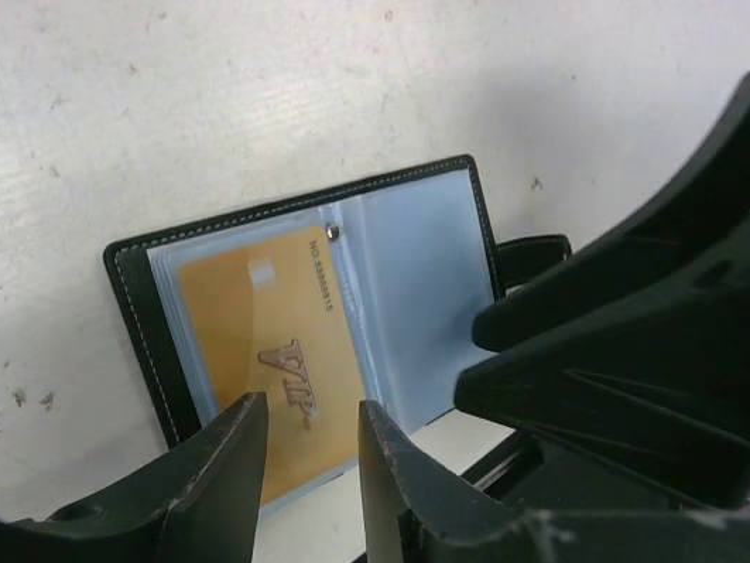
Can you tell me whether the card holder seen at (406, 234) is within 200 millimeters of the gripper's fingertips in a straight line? Yep
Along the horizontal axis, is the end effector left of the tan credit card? Nope
